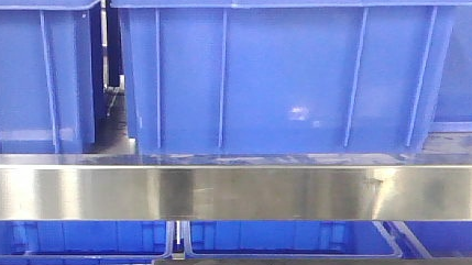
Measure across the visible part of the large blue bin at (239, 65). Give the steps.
Real size ≈ 32.7 cm
Opposite edges: (124, 65), (442, 65)
Apparent size = 442 − 124 = 318 px
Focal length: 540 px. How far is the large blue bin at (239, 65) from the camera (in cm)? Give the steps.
Depth = focal length × real size ÷ apparent size = 540 × 32.7 ÷ 318 = 55.5 cm
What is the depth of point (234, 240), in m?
1.266
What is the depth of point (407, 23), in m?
0.525
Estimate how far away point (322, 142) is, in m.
0.577
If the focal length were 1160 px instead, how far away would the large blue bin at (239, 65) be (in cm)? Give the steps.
Depth = focal length × real size ÷ apparent size = 1160 × 32.7 ÷ 318 = 119.3 cm
